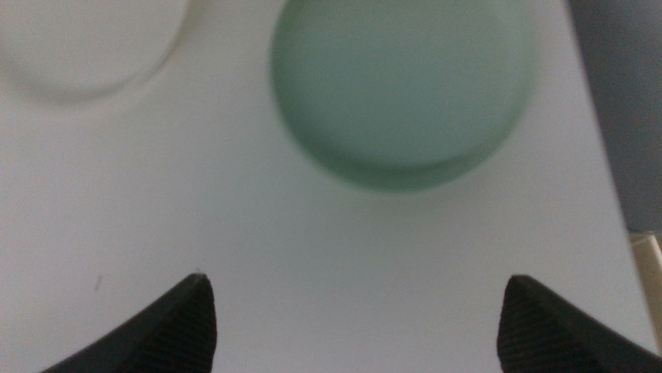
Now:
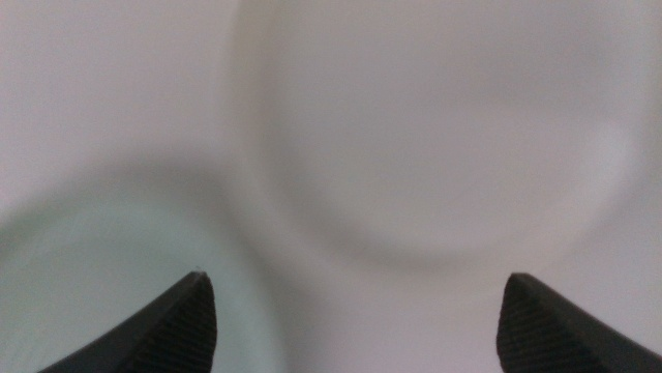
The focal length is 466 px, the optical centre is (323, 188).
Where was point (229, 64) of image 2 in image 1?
out of view
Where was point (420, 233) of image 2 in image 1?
[92, 109]
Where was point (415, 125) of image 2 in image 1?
[70, 55]
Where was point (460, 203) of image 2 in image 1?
[107, 84]
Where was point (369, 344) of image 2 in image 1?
[86, 178]
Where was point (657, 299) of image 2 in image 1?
[223, 90]
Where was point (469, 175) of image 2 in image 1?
[106, 69]
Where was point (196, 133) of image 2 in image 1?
out of view
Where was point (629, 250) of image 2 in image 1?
[200, 72]
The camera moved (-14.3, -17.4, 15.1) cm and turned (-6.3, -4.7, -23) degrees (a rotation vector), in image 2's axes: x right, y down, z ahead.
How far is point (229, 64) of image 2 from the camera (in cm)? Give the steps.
Same point in image 1: out of view, so can't triangulate
Depth by eye: about 21.4 cm
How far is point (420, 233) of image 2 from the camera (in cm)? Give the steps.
Same point in image 1: (92, 109)
Lens distortion: small
With the camera's turn undone = (92, 109) rotated by (6.3, 4.7, 23) degrees = (189, -18)
Shift in y = -18 - 233 = -251 px
Pixels from centre = -18 - 188 = -206 px
Depth = (focal length * move down - pixels from centre * move ahead) / shift = (466 * (-17.4) - (-206) * 15.1) / (-251) = (-8108.4 - (-3110.6)) / (-251) = -4997.8 / (-251) = 19.9 cm
